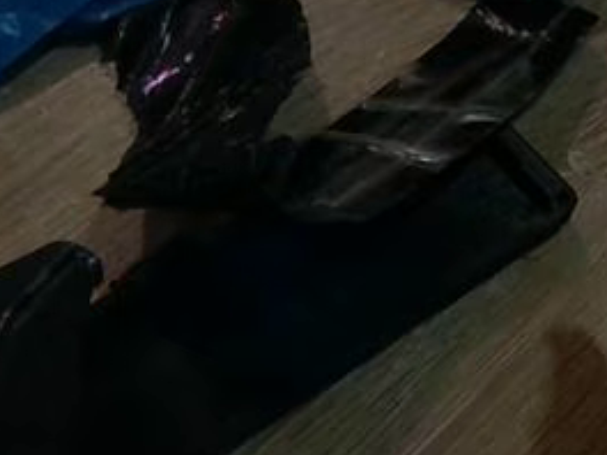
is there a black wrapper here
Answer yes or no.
Yes
